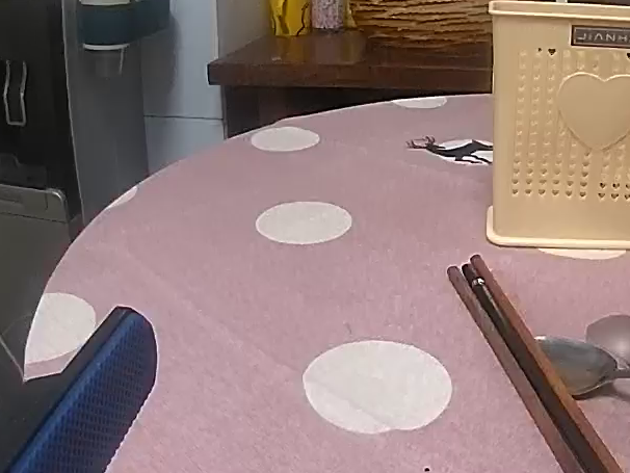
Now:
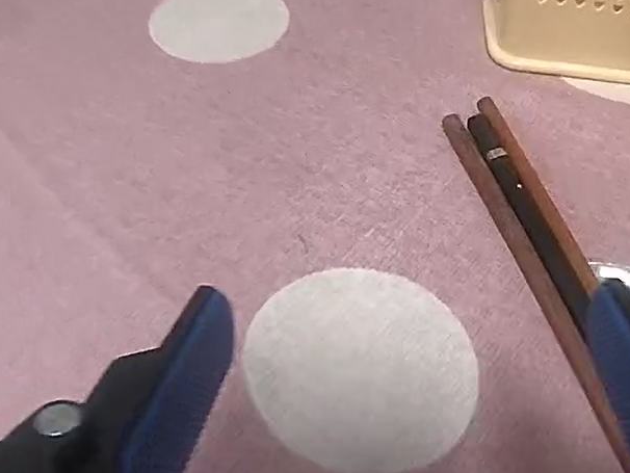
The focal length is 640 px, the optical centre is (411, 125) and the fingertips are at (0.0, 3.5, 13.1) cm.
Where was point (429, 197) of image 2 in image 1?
[433, 311]
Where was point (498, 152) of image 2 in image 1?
[479, 281]
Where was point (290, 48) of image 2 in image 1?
[351, 238]
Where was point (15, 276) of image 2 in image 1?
[160, 339]
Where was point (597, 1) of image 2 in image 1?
[553, 190]
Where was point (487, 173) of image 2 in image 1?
[471, 294]
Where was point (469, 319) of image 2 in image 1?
[450, 366]
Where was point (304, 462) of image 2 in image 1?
[333, 426]
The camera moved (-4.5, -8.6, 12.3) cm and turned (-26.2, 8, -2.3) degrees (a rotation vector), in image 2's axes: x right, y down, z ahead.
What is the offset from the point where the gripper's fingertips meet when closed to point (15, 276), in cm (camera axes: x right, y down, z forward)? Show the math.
Same point in image 1: (160, 339)
Lens distortion: noticeable, but triangulation still works here
Corrected for the turn = (160, 339) rotated by (26.2, -8, 2.3) degrees = (60, 30)
Disparity in y = 30 - 276 = -246 px
Pixels from centre = 30 - 125 = -95 px
Depth = (focal length * move down - pixels from centre * move ahead) / disparity = (640 * (-8.6) - (-95) * 12.3) / (-246) = (-5504 - (-1168.5)) / (-246) = -4335.5 / (-246) = 17.6 cm
Right of the camera ≈ -13.0 cm
Down from the camera ≈ 4.9 cm
From the fingertips = (right, down, depth) - fingertips = (-13.0, 4.9, 17.6) - (0.0, 3.5, 13.1) = (-13.0, 1.4, 4.5) cm
Would the fingertips close on that exact spot? no
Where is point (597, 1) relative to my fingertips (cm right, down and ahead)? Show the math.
Same point in image 1: (553, 190)
Lens distortion: small
Corrected for the turn = (553, 190) rotated by (26.2, -8, 2.3) degrees = (469, -107)
Disparity in x = 469 - 597 = -128 px
Pixels from centre = 469 - 411 = 58 px
Depth = (focal length * move right - pixels from centre * move ahead) / disparity = (640 * (-4.5) - 58 * 12.3) / (-128) = (-2880 - 713.4) / (-128) = -3593.4 / (-128) = 28.1 cm
Right of the camera ≈ 8.5 cm
Down from the camera ≈ -5.7 cm
From the fingertips = (right, down, depth) - fingertips = (8.5, -5.7, 28.1) - (0.0, 3.5, 13.1) = (8.5, -9.2, 15.0) cm
Would the fingertips close on that exact spot? no
